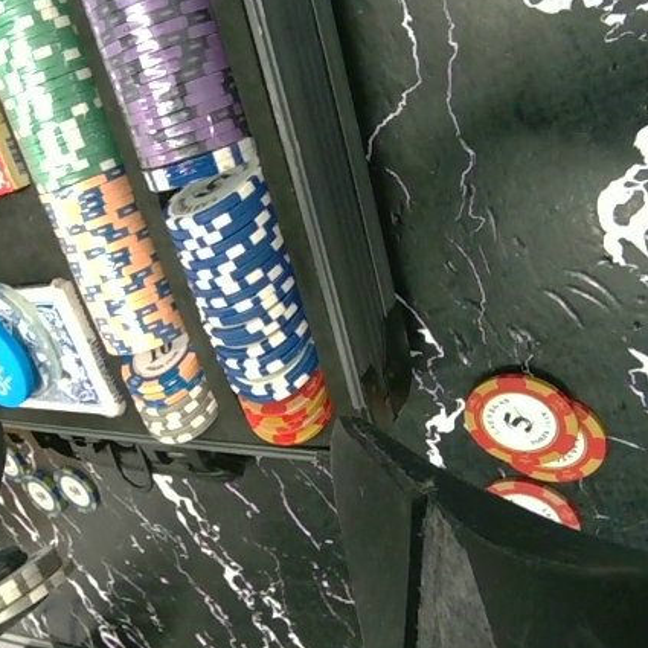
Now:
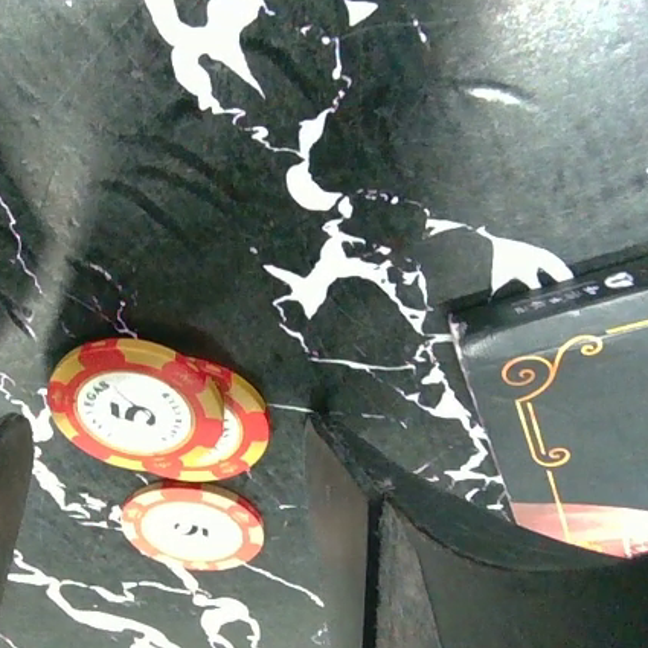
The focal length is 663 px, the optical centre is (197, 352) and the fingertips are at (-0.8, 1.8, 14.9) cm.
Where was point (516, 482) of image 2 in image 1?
out of view
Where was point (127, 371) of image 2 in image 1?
[524, 394]
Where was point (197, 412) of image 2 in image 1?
[561, 428]
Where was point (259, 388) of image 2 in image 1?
[605, 423]
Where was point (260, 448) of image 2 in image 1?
[595, 464]
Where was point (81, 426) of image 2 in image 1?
[481, 423]
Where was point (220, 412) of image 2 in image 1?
[576, 432]
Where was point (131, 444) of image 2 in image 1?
[509, 442]
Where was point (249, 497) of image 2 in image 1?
[575, 503]
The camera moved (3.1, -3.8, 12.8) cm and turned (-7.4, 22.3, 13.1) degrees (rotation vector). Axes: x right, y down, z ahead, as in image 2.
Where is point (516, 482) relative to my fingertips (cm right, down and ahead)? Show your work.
Match in image 1: out of view, so can't triangulate
Estimated depth ≈ 14.0 cm
Right of the camera = (x − centre x) × depth ÷ focal length = (516 − 197) × 14.0 ÷ 663 = 6.7 cm
Down from the camera = (y − centre y) × depth ÷ focal length = (482 − 352) × 14.0 ÷ 663 = 2.7 cm
From the fingertips = (right, down, depth) − fingertips = (6.7, 2.7, 14.0) − (-0.8, 1.8, 14.9) = (7.5, 0.9, -0.9) cm
Between the fingers? no
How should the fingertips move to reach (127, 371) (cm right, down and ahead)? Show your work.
Match in image 1: (524, 394)
Lens distortion: small
Corrected for the turn = (524, 394) rotated by (7.4, -22.3, -13.1) degrees = (237, 268)
Shift in x = 237 − 127 = 110 px
Pixels from centre = 237 − 197 = 40 px
Depth = (focal length × move right − pixels from centre × move ahead) ÷ shift = (663 × 3.1 − 40 × 12.8) ÷ 110 = (2055.3 − 512) ÷ 110 = 1543.3 ÷ 110 = 14.0 cm
Right of the camera = (x − centre x) × depth ÷ focal length = (127 − 197) × 14.0 ÷ 663 = -1.5 cm
Down from the camera = (y − centre y) × depth ÷ focal length = (371 − 352) × 14.0 ÷ 663 = 0.4 cm
From the fingertips = (right, down, depth) − fingertips = (-1.5, 0.4, 14.0) − (-0.8, 1.8, 14.9) = (-0.7, -1.4, -0.9) cm
Between the fingers? maybe
